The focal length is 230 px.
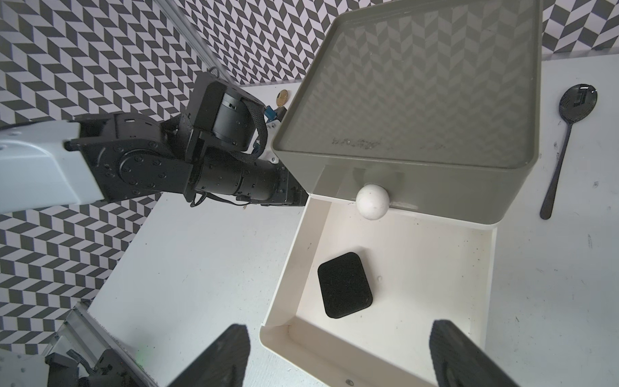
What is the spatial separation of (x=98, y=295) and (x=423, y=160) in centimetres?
74.0

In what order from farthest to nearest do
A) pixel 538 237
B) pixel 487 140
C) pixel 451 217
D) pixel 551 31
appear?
1. pixel 551 31
2. pixel 538 237
3. pixel 451 217
4. pixel 487 140

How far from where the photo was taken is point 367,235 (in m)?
0.281

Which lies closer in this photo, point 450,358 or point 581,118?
point 450,358

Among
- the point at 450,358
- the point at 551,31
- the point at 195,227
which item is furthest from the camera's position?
the point at 195,227

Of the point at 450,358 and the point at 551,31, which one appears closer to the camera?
the point at 450,358

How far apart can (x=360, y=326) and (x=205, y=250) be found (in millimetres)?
367

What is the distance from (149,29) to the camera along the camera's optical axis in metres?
0.640

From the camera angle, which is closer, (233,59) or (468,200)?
(468,200)

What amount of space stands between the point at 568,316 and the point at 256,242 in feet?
1.460

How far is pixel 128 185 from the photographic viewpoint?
0.777 feet

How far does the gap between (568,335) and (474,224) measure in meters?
0.188

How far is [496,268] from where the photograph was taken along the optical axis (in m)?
0.272

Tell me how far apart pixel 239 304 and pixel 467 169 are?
0.396 meters

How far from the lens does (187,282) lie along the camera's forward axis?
1.554 ft

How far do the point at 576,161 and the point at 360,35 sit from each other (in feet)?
1.106

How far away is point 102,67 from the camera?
573mm

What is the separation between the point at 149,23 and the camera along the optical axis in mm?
638

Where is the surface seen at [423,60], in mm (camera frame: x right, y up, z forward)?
(99, 108, 194)

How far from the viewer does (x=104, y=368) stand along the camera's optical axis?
0.438 meters

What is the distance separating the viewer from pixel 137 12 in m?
0.614

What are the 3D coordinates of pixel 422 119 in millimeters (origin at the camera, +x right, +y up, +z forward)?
(85, 52, 167)

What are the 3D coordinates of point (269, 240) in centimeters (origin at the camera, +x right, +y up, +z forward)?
(-7.5, -8.5, 43.9)
